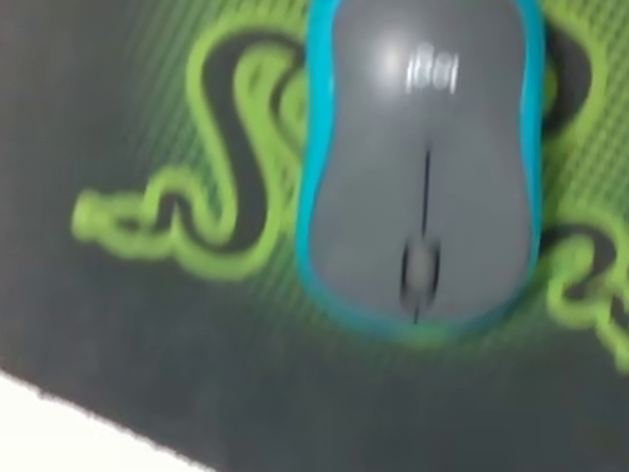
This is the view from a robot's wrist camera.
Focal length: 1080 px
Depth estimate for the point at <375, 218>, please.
roughly 249mm
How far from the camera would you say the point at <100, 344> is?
roughly 288mm
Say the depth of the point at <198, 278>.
roughly 284mm
